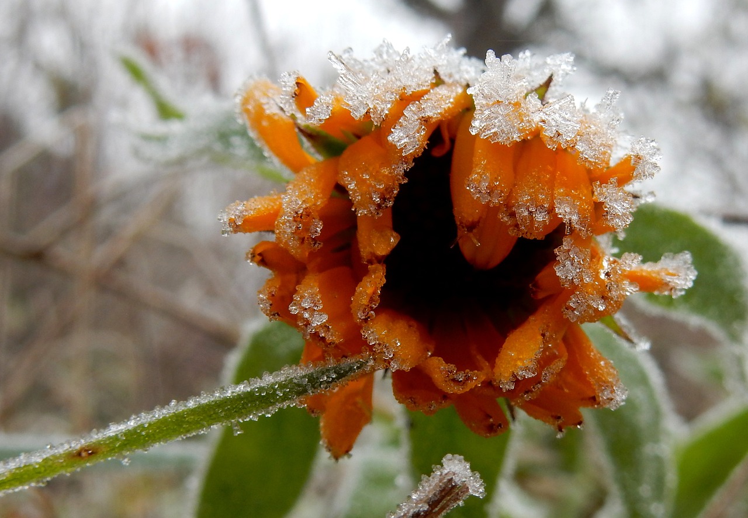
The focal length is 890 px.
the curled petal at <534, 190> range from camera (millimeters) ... 69
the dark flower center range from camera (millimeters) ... 82
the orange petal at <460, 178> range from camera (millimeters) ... 72
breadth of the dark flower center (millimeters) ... 15
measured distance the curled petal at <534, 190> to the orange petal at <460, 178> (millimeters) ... 6
